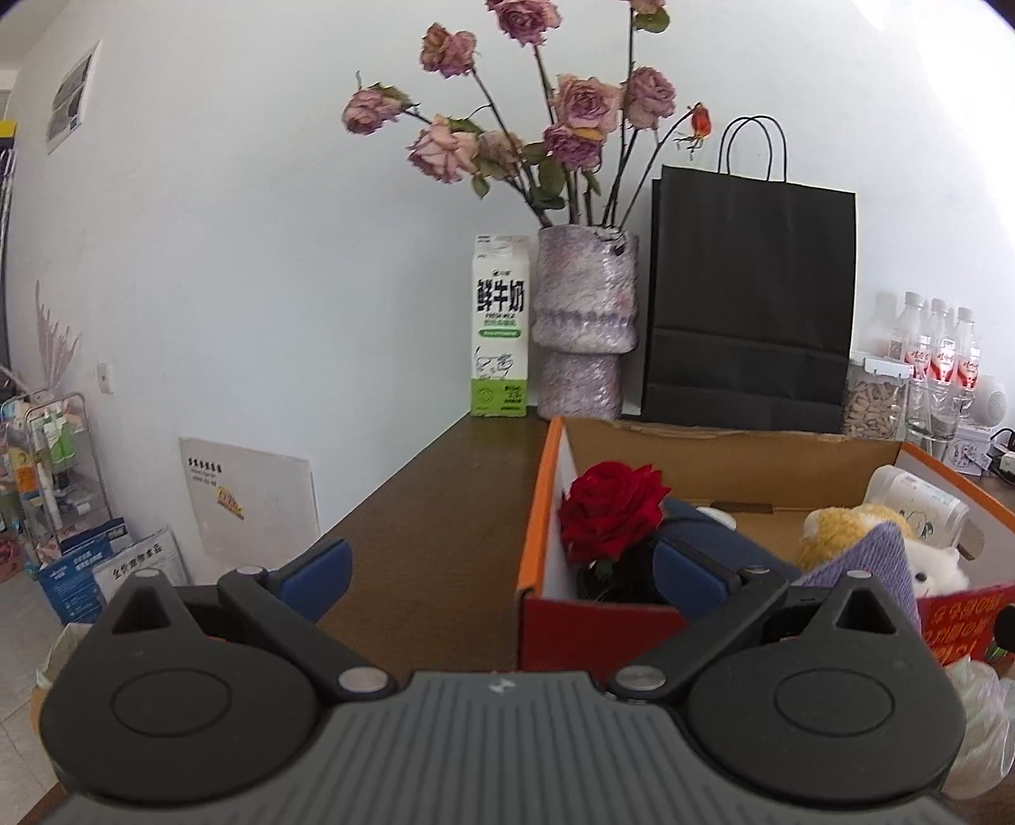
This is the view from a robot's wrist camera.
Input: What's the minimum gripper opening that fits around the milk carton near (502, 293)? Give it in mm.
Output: roughly 69 millimetres
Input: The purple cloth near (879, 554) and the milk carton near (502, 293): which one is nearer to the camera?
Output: the purple cloth
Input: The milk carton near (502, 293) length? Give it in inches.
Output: roughly 9.1 inches
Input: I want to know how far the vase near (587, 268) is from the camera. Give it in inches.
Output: roughly 20.2 inches
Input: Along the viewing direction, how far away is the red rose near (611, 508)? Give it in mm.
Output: roughly 221 millimetres
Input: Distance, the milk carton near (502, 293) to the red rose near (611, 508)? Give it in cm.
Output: roughly 41.1 centimetres
